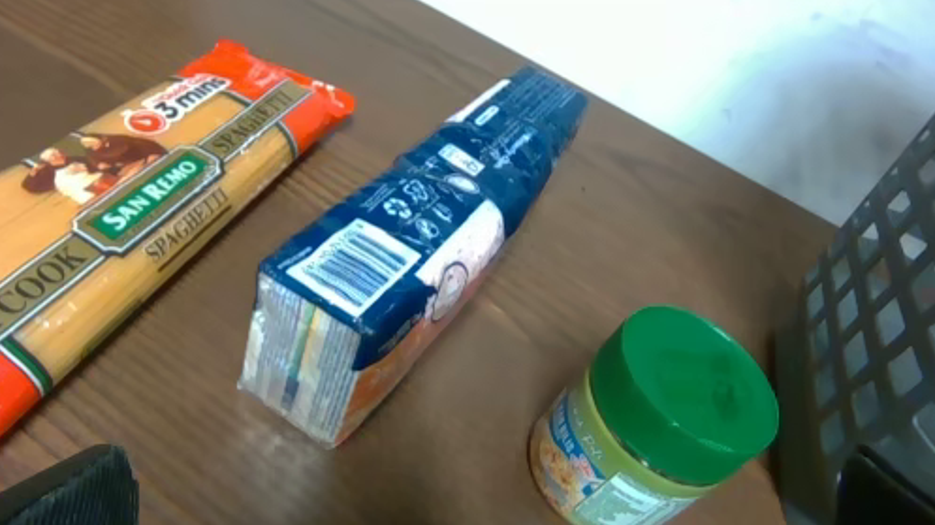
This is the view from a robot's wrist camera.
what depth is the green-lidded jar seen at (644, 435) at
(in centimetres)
22 cm

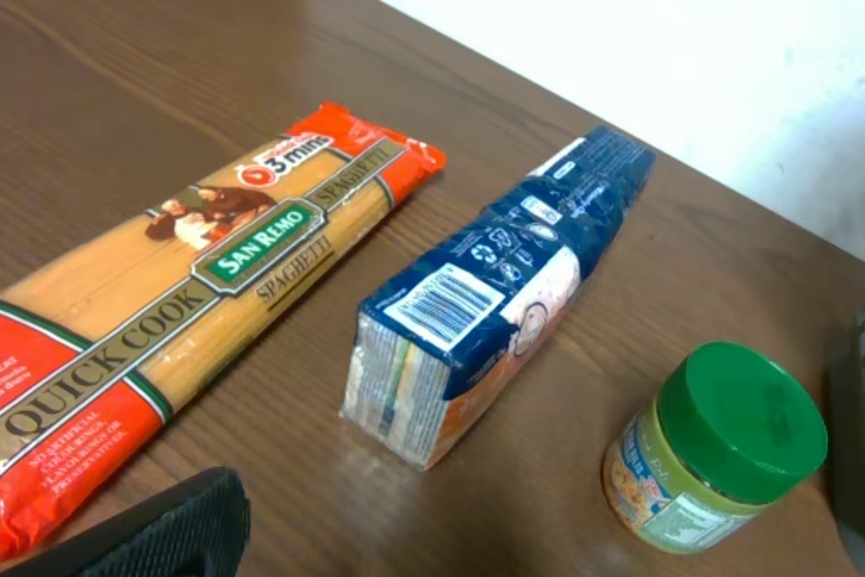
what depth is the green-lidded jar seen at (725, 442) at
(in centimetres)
21 cm

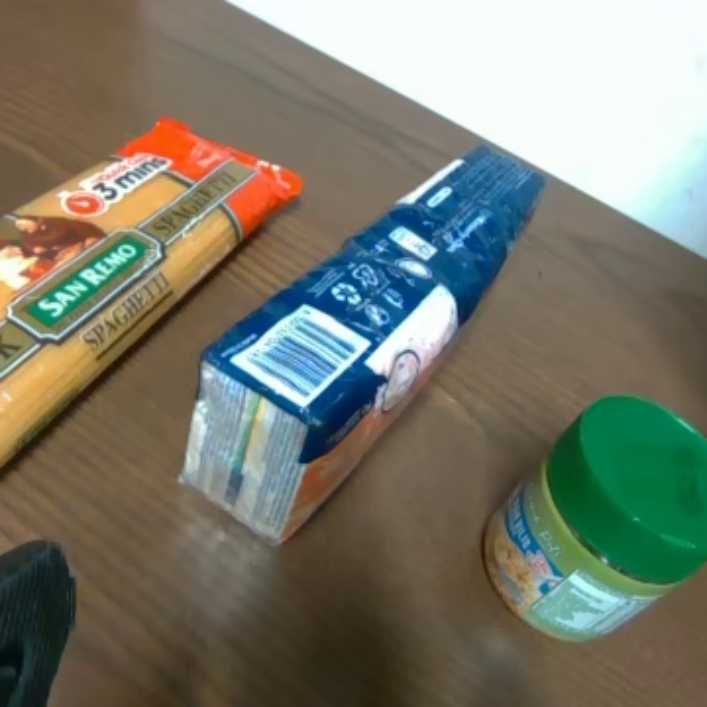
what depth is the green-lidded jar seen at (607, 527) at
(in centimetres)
21 cm

